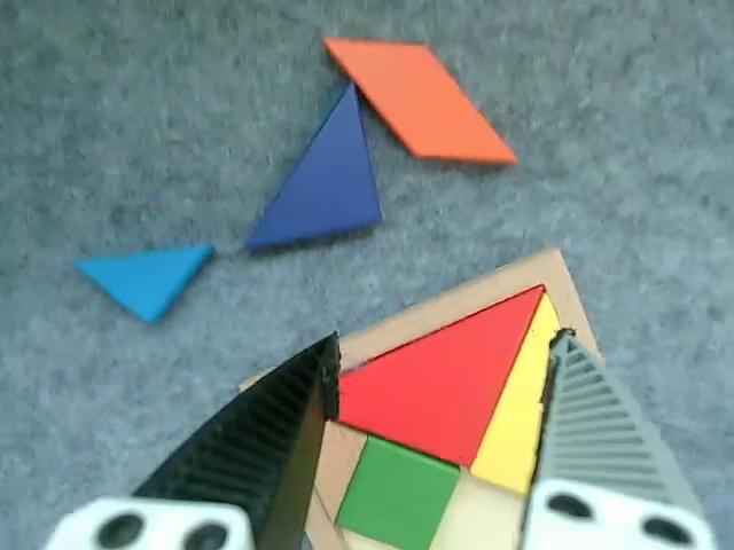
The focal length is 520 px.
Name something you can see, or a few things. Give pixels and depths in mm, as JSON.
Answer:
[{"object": "orange parallelogram", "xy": [419, 96], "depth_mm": 174}, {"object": "red triangle", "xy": [447, 384], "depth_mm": 182}, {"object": "light blue triangle", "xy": [143, 279], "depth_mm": 181}, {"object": "dark blue triangle", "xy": [322, 185], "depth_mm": 177}]

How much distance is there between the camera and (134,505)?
0.075m

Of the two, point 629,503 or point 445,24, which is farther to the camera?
point 445,24

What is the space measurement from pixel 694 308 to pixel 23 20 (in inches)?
10.19

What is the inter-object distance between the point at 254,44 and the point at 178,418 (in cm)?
13.8

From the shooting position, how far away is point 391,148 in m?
0.183

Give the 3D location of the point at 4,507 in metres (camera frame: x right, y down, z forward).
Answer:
(-0.140, 0.090, 0.199)

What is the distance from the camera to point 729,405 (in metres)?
0.192

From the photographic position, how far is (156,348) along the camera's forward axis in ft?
0.628

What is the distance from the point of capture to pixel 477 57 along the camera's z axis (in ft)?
0.591

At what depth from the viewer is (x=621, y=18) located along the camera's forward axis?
0.584 feet

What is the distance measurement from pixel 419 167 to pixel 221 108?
72 millimetres

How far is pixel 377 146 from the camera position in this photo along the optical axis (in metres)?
0.183

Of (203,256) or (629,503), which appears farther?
(203,256)

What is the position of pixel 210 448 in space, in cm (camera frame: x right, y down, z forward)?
(-2.7, 3.0, 9.0)

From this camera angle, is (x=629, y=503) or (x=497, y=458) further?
(x=497, y=458)

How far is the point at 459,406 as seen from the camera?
18.2cm

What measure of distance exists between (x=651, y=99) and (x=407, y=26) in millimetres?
88
